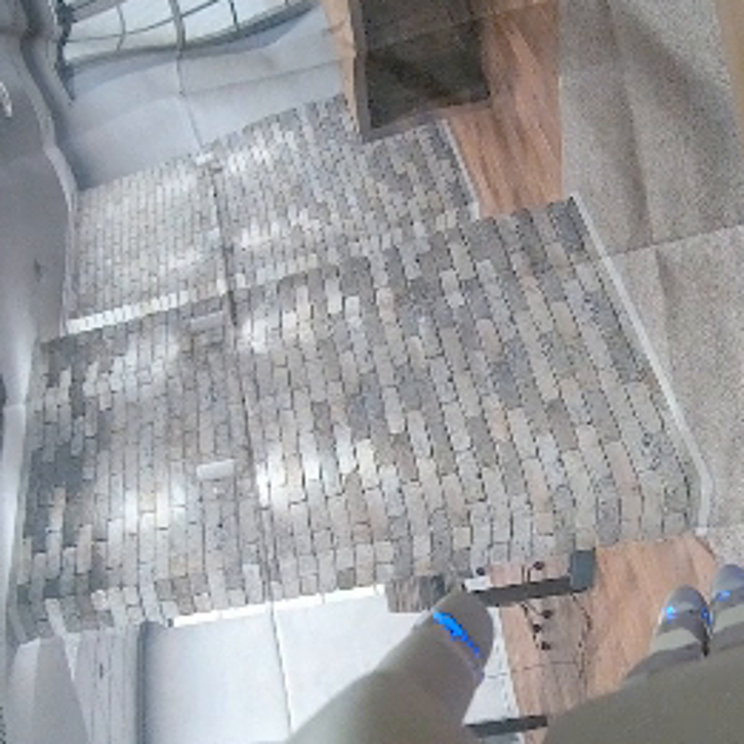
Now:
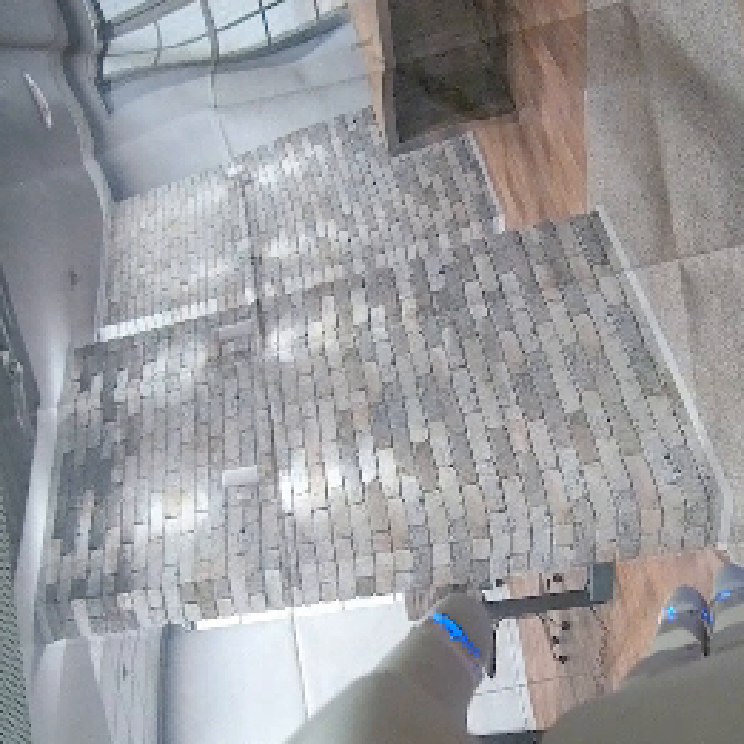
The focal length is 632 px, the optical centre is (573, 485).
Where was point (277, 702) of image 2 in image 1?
[259, 697]
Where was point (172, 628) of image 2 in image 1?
[149, 625]
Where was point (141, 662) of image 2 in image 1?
[118, 660]
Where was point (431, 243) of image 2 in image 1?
[406, 231]
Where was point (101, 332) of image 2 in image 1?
[68, 325]
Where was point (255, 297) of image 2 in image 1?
[226, 288]
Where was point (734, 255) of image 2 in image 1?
[709, 241]
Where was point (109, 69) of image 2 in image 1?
[71, 55]
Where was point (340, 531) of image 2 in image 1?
[319, 524]
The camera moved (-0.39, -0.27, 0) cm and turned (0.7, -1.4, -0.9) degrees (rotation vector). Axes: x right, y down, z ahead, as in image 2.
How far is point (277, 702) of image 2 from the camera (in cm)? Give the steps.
Match in image 1: (259, 697)
Lens distortion: small, but non-square pixels can throw off triangulation
Depth ~ 61.5 cm
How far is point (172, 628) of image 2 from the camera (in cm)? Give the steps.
Match in image 1: (149, 625)
Lens distortion: small, but non-square pixels can throw off triangulation
Depth ~ 64.0 cm
